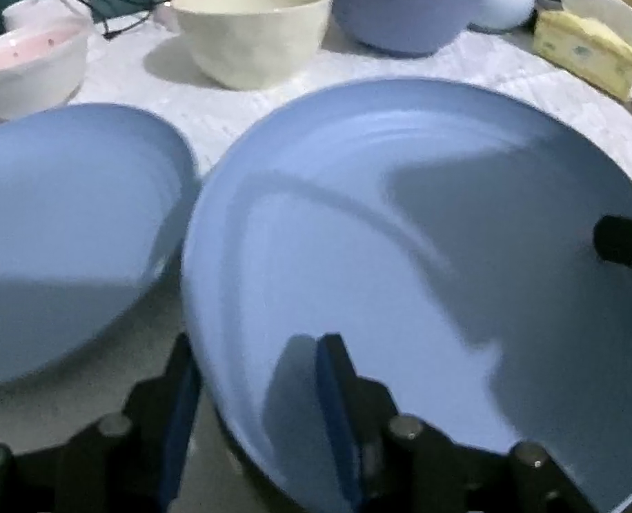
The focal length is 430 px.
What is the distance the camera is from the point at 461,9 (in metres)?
0.282

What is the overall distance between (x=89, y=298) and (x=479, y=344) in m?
0.154

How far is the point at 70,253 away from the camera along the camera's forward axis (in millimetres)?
175

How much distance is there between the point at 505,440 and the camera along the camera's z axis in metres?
0.115

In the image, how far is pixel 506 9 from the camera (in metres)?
0.360

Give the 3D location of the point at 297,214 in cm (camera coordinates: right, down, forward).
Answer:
(-0.7, -1.6, 16.3)

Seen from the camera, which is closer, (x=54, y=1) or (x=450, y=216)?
(x=450, y=216)

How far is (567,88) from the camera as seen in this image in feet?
1.066

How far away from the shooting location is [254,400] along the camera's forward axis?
11.4 cm

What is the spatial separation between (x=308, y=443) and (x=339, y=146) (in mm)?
125

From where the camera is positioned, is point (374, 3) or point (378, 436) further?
point (374, 3)

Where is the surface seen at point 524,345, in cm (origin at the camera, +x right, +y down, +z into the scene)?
(7.8, 3.3, 14.2)

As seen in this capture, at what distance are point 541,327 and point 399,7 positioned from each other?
250mm

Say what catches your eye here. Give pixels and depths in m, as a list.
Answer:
- cream bowl (255, 28): 0.237 m
- smaller blue plate (31, 238): 0.179 m
- big blue plate (438, 238): 0.169 m
- pink bowl (24, 69): 0.215 m

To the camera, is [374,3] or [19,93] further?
[374,3]

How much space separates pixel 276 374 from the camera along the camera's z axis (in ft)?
0.400

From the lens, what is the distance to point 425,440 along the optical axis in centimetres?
7.2

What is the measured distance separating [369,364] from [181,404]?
63 millimetres
